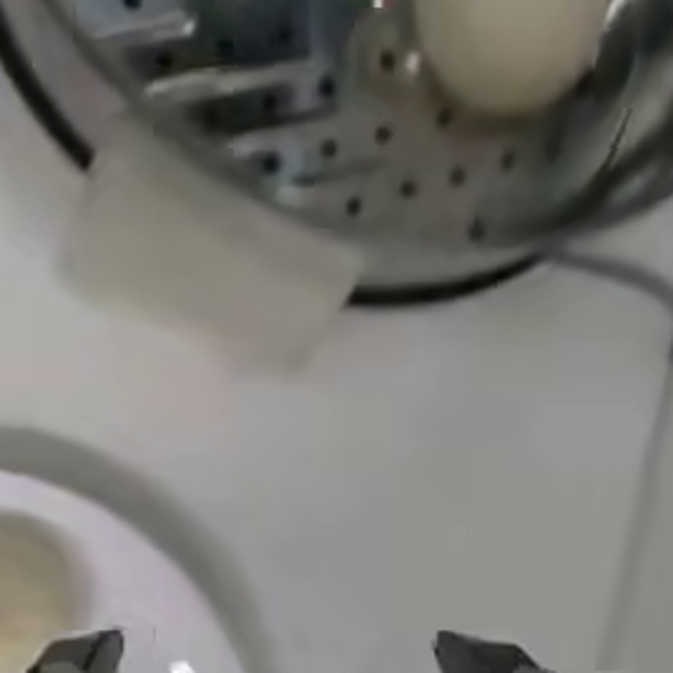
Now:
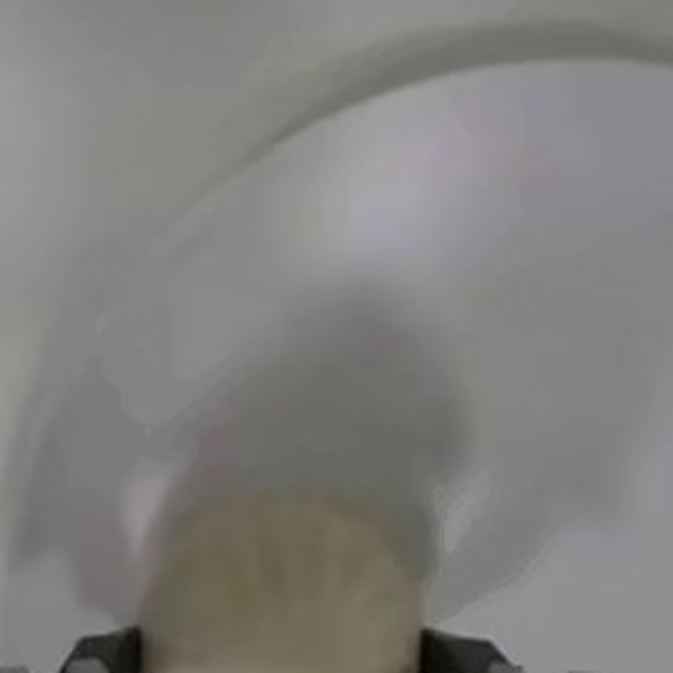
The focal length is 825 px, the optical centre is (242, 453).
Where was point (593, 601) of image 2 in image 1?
out of view
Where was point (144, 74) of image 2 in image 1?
out of view
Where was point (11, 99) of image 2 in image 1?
out of view
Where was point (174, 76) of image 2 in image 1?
out of view
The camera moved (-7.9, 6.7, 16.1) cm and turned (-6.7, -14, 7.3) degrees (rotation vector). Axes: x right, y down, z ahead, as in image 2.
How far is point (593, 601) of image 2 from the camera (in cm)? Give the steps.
Same point in image 1: out of view, so can't triangulate
Estimated depth ≈ 24.0 cm
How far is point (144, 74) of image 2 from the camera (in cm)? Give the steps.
Same point in image 1: out of view, so can't triangulate
Estimated depth ≈ 24.1 cm
